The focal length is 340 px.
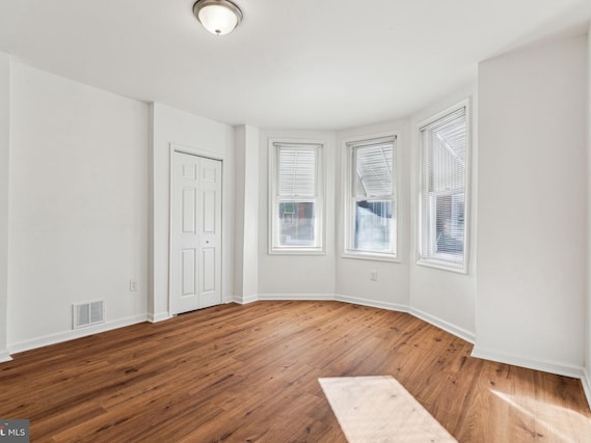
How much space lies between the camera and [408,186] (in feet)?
14.5

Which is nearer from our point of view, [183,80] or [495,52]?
[495,52]

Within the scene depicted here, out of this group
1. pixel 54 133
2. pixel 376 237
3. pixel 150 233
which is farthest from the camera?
pixel 376 237

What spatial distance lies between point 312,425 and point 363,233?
3272 mm

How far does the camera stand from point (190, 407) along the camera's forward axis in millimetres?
2125

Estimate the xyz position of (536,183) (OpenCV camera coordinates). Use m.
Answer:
(1.88, -0.30, 2.68)

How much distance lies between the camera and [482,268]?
293cm

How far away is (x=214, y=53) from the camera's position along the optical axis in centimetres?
279

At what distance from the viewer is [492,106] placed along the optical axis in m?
2.89

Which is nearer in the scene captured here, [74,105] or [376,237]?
[74,105]

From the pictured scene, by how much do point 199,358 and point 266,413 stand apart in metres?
1.04

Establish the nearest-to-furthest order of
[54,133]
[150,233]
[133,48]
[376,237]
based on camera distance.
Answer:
[133,48], [54,133], [150,233], [376,237]

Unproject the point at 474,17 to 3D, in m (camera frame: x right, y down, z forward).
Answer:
(1.21, -1.39, 2.31)

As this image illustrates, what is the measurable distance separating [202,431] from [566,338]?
270 cm

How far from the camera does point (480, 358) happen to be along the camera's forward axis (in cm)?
292

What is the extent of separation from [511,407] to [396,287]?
2.38 metres

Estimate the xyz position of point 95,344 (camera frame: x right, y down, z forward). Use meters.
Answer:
(-1.91, 1.17, 3.17)

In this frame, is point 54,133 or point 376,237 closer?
point 54,133

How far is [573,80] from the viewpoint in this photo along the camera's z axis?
2577mm

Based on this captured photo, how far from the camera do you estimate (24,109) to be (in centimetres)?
300

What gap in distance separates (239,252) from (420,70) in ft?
10.5

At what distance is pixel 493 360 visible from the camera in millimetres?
2862

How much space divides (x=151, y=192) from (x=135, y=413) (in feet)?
8.30
